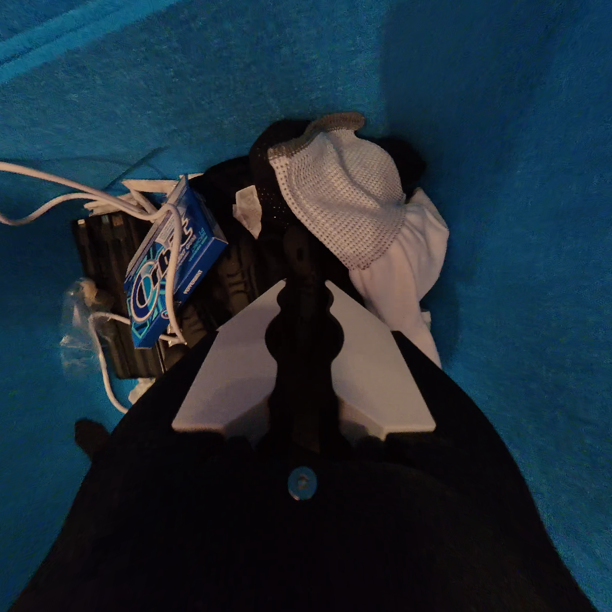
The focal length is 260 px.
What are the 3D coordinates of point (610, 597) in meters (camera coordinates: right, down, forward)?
(0.101, 0.097, 0.085)

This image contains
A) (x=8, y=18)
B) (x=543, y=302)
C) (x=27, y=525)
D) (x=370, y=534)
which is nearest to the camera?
(x=370, y=534)

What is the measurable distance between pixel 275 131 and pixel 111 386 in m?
0.271

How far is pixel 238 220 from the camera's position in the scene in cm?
16.2

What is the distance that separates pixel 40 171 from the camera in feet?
0.433

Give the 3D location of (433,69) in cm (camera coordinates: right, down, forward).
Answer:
(4.7, -8.8, 9.5)

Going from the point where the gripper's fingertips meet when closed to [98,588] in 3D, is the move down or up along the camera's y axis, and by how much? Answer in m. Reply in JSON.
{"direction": "down", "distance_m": 0.056}

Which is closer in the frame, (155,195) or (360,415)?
(360,415)

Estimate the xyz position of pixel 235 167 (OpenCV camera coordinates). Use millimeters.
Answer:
(-45, -88, 163)

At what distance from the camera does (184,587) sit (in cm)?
3.8

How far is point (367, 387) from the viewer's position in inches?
2.89

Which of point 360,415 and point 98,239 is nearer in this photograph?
point 360,415

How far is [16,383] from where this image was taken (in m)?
0.191

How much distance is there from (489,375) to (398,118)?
144 millimetres

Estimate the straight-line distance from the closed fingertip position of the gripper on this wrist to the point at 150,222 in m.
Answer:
0.153

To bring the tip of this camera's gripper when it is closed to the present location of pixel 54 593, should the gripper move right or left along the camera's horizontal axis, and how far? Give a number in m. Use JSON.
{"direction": "left", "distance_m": 0.039}

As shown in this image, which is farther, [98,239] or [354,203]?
[98,239]

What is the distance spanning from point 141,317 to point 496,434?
18.3 centimetres

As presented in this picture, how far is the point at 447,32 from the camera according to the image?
0.080 meters

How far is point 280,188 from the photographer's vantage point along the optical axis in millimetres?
116

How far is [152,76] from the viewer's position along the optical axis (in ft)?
0.300

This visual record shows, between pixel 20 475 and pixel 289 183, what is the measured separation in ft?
0.942

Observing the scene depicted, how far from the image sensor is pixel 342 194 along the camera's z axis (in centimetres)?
13.4

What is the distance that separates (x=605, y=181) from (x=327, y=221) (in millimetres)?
90

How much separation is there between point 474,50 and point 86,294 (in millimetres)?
272

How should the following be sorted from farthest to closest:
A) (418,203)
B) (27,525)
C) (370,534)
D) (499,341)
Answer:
1. (27,525)
2. (418,203)
3. (499,341)
4. (370,534)

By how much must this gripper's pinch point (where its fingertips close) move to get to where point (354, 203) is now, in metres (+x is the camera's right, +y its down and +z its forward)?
(0.025, -0.039, -0.017)
